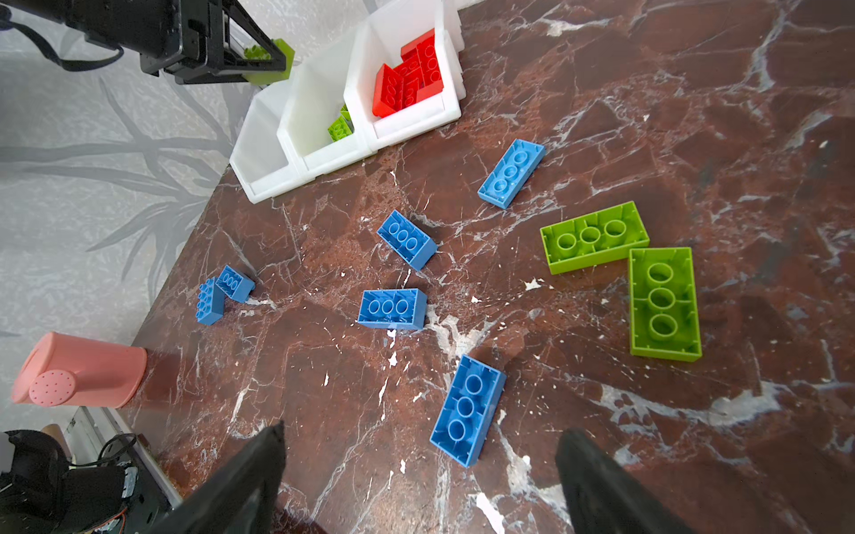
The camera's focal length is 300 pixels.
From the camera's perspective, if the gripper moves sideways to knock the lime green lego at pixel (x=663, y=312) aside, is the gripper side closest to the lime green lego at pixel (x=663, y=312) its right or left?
Right.
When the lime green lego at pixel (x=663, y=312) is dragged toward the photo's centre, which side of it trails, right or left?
Right.
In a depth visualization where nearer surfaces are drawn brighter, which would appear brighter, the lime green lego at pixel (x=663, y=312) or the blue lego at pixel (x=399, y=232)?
The lime green lego.
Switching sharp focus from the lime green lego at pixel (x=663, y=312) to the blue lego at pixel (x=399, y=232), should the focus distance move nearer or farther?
Farther.
